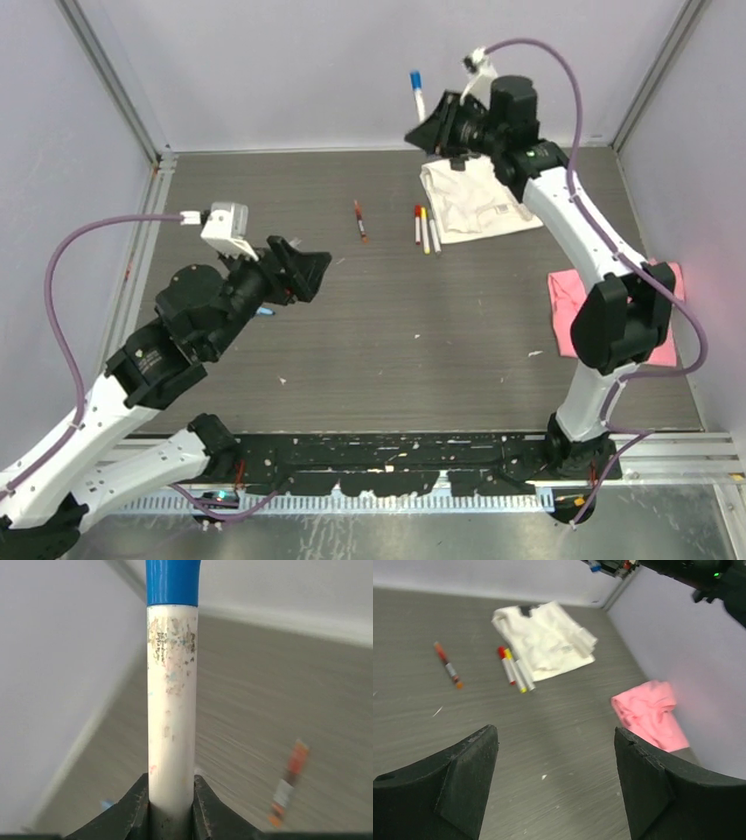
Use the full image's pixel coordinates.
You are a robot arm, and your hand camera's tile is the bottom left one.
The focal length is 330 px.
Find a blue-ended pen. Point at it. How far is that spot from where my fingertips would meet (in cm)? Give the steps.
Where the fingertips would meet: at (170, 781), depth ≈ 14.9 cm
Blue-ended pen: at (172, 708), depth ≈ 9.7 cm
Ahead = object depth − fingertip depth = 9.7 − 14.9 = -5.2 cm
Right of the fingertips ≈ 0.2 cm
Down from the fingertips ≈ -2.8 cm
Straight-line distance = √(ahead² + right² + down²) = √((-5.2)² + 0.2² + (-2.8)²) = 5.9 cm
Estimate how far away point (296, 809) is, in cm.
42.0
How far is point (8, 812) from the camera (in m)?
0.826
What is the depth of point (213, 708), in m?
0.552
